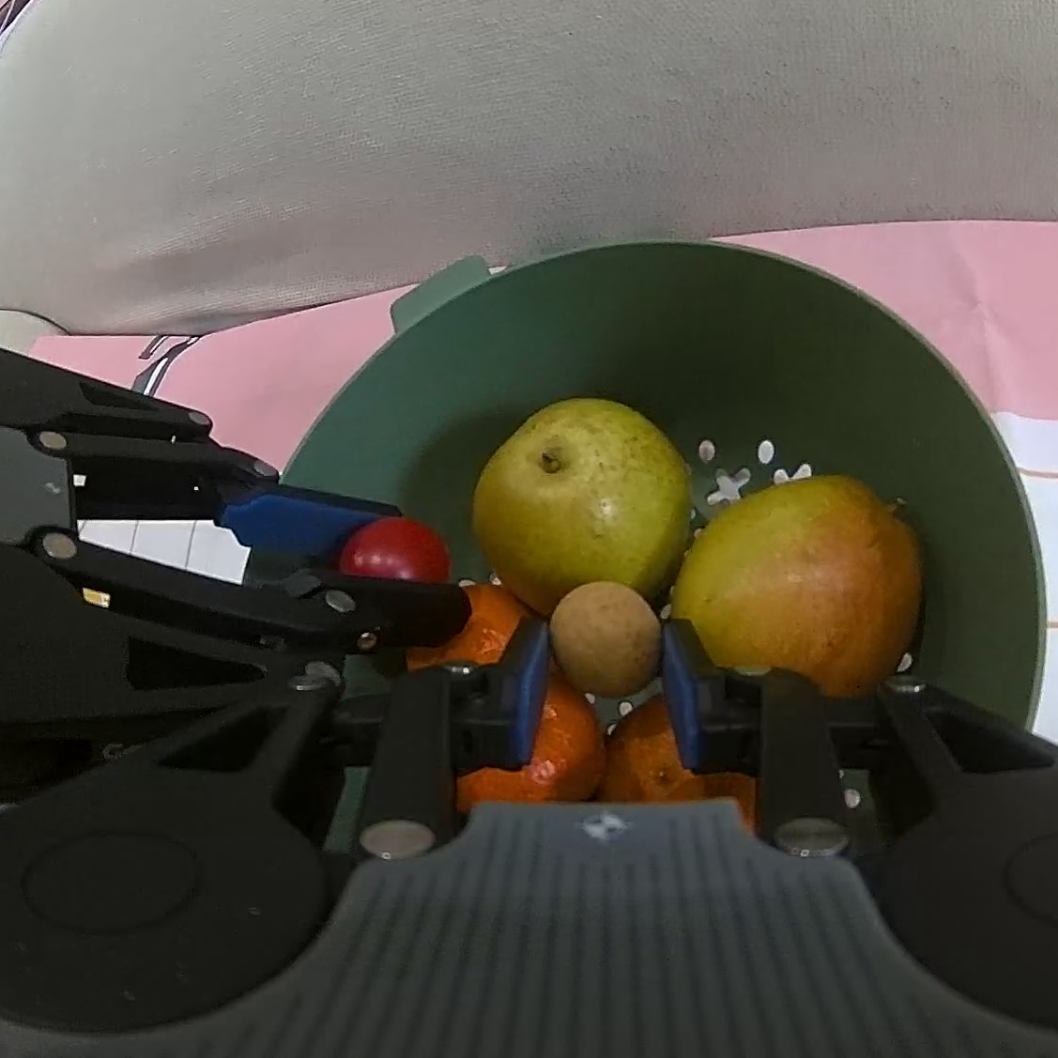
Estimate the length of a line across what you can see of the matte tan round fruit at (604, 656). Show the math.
True size ~ 2.3 cm
Endpoints: (603, 698), (607, 581)
Size in pixels = sqrt((607 - 603)**2 + (698 - 581)**2) = 117 px
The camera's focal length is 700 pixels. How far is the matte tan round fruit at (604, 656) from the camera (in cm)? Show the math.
Distance from the camera = focal length * true size / size in pixels = 700 * 2.3 / 117 = 13.8 cm
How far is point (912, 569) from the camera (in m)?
0.146
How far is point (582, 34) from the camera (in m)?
0.242
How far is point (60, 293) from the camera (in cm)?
39.9
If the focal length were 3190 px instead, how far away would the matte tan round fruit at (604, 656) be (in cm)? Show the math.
Distance from the camera = focal length * true size / size in pixels = 3190 * 2.3 / 117 = 62.7 cm
